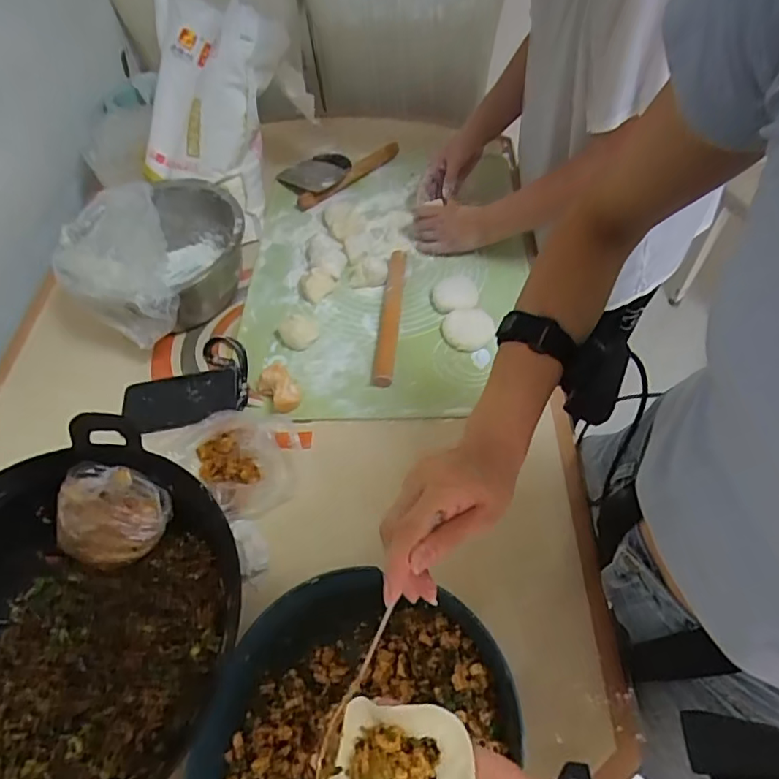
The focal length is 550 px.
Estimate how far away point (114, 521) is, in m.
0.540
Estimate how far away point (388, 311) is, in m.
0.843
